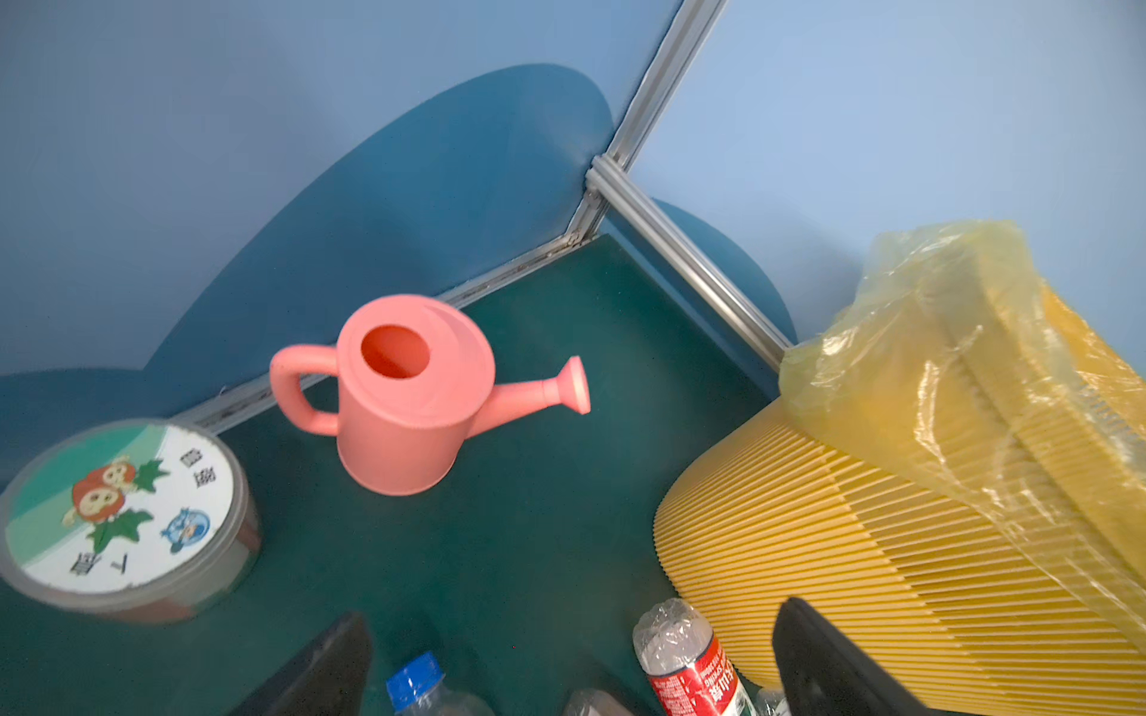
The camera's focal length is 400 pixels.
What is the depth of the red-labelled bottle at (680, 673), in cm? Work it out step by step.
True size ≈ 5.8 cm
Endpoints: (653, 688), (723, 650)
Apparent size = √((723 − 653)² + (688 − 650)²) = 80 px
Distance = focal length × true size ÷ apparent size = 400 × 5.8 ÷ 80 = 29.0 cm
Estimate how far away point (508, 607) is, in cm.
31.7
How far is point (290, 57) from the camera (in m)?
0.207
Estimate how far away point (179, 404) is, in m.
0.301
